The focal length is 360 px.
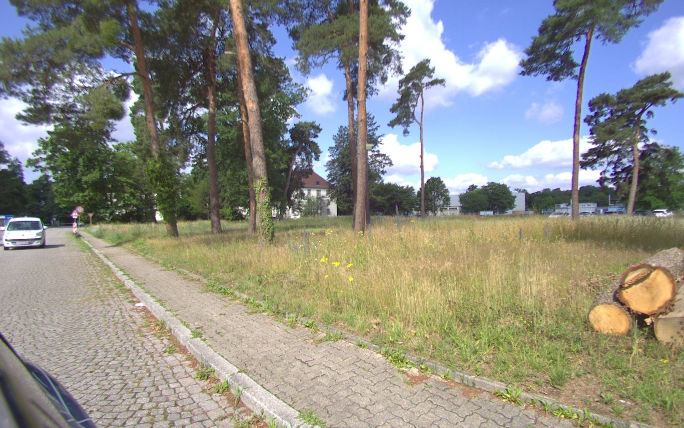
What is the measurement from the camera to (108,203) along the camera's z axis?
2358 inches

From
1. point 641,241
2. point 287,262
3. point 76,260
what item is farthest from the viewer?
point 76,260

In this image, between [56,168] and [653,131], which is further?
[56,168]

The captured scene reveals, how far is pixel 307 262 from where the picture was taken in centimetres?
709

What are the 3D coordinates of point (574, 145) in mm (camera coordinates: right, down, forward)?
(18185, -4988, 27199)

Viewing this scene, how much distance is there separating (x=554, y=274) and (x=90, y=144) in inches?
886

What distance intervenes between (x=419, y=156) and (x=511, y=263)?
148 ft

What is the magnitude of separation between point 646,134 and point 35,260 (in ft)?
153

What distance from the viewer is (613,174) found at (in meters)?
36.7

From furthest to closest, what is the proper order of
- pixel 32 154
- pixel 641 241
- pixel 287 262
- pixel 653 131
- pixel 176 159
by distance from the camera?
pixel 32 154, pixel 653 131, pixel 176 159, pixel 641 241, pixel 287 262

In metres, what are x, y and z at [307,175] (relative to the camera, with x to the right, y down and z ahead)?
(-5.57, -7.00, 68.43)

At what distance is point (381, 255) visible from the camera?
677cm

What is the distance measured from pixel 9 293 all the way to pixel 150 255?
622 centimetres

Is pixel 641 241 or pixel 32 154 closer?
pixel 641 241

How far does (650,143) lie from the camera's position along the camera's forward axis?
33.7 m

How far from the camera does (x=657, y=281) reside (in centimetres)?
326

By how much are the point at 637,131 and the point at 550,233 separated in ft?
103

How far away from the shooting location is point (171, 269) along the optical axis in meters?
10.3

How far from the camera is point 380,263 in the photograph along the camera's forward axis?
7.19m

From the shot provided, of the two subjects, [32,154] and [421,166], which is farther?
[32,154]

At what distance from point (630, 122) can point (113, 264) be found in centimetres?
4165

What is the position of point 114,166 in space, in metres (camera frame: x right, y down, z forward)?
(-37.70, -7.57, 60.21)

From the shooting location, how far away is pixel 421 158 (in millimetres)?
49461
